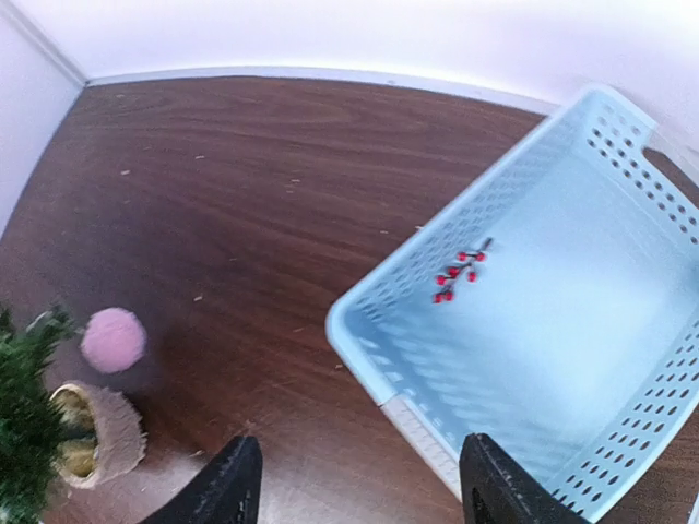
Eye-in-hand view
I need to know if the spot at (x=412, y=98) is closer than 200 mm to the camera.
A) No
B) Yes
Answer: A)
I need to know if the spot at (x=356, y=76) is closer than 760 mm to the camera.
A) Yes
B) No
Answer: A)
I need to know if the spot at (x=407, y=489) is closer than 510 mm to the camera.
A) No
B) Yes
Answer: B)
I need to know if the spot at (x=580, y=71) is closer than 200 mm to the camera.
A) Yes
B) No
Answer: B)
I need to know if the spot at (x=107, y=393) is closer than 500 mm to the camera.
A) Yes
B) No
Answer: A)
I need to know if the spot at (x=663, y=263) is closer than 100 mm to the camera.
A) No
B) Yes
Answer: A)
